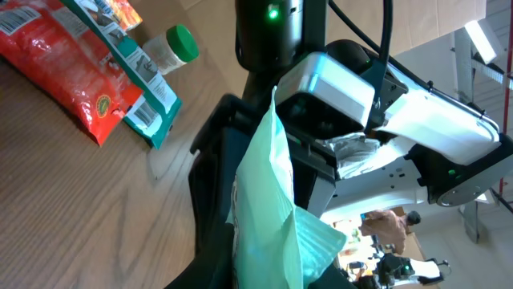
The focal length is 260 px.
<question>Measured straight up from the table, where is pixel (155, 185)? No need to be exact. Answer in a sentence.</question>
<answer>Measured up from the table, pixel (155, 185) is at 0 inches.</answer>
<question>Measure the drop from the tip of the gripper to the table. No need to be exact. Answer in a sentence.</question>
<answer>To bring its tips level with the table, the hand must descend 9 inches.</answer>
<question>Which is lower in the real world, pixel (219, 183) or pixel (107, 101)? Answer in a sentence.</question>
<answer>Of pixel (219, 183) and pixel (107, 101), pixel (107, 101) is lower.</answer>
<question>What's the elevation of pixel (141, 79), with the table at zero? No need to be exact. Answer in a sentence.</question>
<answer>Measured up from the table, pixel (141, 79) is at 1 inch.</answer>
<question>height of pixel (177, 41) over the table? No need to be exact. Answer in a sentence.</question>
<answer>Pixel (177, 41) is 3 inches above the table.</answer>
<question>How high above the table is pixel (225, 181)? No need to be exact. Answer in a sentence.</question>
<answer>Relative to the table, the height of pixel (225, 181) is 8 inches.</answer>
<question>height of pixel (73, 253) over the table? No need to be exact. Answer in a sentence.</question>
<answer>Pixel (73, 253) is 0 inches above the table.</answer>
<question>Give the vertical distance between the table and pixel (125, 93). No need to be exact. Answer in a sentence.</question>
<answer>Relative to the table, the height of pixel (125, 93) is 1 inch.</answer>
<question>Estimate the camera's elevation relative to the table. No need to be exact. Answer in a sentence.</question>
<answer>The camera is 11 inches above the table.</answer>
